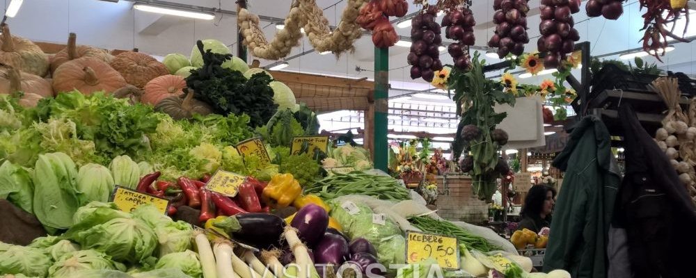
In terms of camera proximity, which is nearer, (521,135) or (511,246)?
(511,246)

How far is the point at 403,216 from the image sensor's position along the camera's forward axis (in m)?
2.66

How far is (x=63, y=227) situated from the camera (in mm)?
2094

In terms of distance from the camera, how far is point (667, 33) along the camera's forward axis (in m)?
3.75

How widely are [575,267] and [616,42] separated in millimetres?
14402

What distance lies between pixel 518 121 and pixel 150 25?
12774mm

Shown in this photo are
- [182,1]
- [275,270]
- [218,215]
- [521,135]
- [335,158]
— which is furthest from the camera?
[182,1]

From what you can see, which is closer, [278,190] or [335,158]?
[278,190]

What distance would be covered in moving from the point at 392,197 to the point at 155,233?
1.36 meters

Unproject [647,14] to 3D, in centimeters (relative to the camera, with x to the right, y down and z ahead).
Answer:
(195, -81, 375)

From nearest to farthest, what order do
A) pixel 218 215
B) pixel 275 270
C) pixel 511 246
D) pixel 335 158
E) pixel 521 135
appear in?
pixel 275 270 < pixel 218 215 < pixel 511 246 < pixel 335 158 < pixel 521 135

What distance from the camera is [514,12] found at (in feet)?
13.6

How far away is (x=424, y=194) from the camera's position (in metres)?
8.93

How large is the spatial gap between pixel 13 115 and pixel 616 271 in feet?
10.6

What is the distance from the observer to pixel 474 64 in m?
4.60

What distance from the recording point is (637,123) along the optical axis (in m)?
3.39

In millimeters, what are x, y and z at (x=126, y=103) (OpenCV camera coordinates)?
(-1105, -179, 2869)

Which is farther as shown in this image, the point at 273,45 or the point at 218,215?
the point at 273,45

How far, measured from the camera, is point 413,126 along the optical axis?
2841cm

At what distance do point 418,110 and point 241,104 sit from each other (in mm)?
21775

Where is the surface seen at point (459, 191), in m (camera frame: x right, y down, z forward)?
(0.83, 0.39, 4.30)

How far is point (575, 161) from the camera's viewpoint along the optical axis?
3.42 metres

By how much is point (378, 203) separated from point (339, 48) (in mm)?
1177
